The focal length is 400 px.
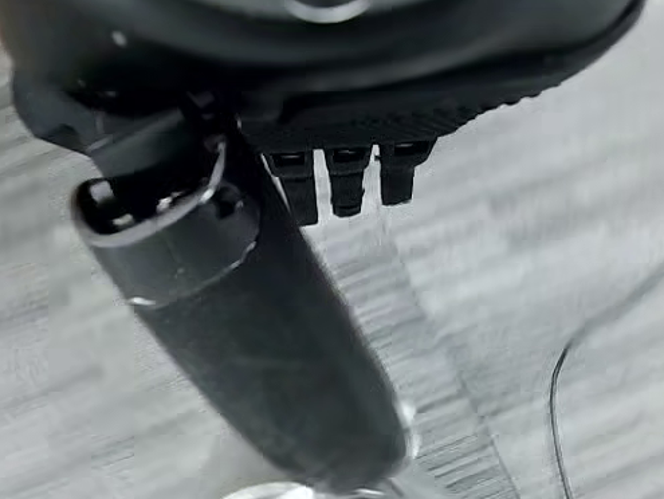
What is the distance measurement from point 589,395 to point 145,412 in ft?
2.069

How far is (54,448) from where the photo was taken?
60.4cm

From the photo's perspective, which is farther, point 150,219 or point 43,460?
point 43,460

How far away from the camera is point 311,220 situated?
15.2 cm

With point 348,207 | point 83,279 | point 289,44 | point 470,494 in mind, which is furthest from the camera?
point 83,279

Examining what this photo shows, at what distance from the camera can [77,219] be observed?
0.220ft

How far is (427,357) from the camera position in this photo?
0.588 meters

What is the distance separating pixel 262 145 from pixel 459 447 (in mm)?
598

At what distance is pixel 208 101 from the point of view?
0.061 metres

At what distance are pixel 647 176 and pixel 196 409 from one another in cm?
73.5

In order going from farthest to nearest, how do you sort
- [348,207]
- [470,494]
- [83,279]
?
[83,279]
[470,494]
[348,207]

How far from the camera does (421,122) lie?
2.88 inches

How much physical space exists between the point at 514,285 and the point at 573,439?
21.3cm

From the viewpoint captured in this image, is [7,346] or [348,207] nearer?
[348,207]

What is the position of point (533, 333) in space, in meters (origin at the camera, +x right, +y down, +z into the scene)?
(0.276, 0.116, 0.586)

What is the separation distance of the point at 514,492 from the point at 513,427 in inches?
3.26

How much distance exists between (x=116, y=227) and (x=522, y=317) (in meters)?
0.611

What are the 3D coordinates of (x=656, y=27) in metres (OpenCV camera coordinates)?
(0.488, -0.335, 0.653)

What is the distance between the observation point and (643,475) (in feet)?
1.806

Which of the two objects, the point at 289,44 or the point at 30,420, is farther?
the point at 30,420

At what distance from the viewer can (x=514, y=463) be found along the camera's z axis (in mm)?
561

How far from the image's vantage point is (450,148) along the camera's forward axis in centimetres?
63.7

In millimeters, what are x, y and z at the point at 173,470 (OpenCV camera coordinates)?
(-235, 326, 585)
